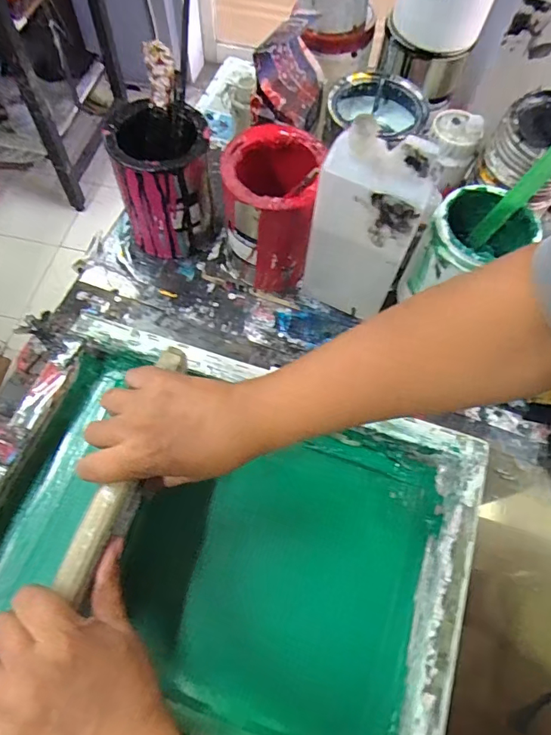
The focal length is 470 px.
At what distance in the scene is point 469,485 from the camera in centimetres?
45.3

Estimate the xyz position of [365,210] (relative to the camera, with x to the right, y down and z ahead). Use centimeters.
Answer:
(7.9, -13.7, 41.1)

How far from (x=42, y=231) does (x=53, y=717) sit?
5.628 ft

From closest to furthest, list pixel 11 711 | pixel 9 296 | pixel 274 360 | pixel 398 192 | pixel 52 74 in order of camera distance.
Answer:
pixel 11 711, pixel 398 192, pixel 274 360, pixel 52 74, pixel 9 296

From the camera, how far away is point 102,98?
6.117ft

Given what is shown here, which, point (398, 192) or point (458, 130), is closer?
point (398, 192)

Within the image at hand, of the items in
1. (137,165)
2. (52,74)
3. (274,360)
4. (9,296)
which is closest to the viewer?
(137,165)

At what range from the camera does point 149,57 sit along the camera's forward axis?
1.549 feet

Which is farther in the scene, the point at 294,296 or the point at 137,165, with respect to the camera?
the point at 294,296

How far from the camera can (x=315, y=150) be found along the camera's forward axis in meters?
0.478

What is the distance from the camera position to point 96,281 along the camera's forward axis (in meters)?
0.582

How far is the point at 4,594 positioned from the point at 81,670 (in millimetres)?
201

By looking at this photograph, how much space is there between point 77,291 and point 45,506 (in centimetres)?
25.4

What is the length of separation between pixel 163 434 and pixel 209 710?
0.813 ft

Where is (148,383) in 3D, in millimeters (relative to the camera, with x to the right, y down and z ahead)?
(-100, 12, 370)

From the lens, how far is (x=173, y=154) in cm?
52.4

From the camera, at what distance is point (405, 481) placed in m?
0.486

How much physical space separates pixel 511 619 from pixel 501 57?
2.615 feet

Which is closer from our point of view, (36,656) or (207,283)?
(36,656)

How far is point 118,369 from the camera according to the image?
0.526 metres

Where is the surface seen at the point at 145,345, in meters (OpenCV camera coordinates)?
(-0.138, -0.024, 0.502)

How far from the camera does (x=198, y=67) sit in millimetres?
2035

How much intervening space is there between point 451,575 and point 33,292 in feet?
5.756
